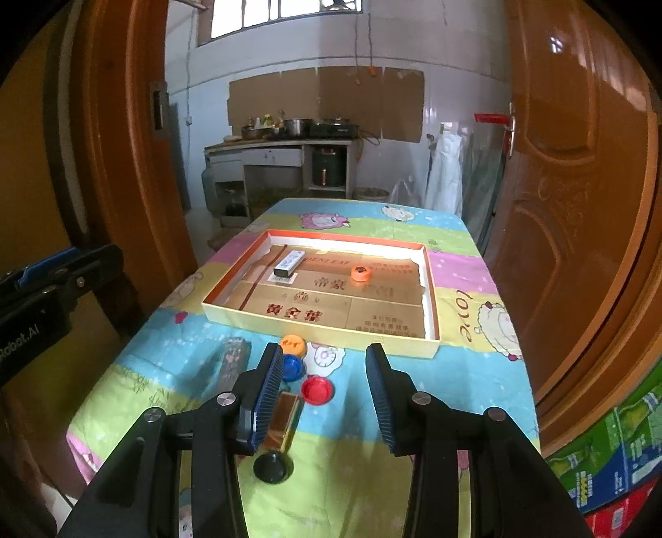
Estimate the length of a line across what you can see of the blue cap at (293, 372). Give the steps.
Physical span ≈ 2.9 cm
Opposite edges: (293, 382), (294, 355)
Span in pixels = √((294 − 293)² + (382 − 355)²) = 27 px
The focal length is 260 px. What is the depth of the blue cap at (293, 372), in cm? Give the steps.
Depth = focal length × physical span / span in pixels = 260 × 2.9 / 27 = 27.9 cm
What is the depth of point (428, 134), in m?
1.73
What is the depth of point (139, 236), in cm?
30.2
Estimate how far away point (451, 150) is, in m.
1.17
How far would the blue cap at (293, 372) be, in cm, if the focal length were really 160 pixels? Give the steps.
Depth = focal length × physical span / span in pixels = 160 × 2.9 / 27 = 17.2 cm
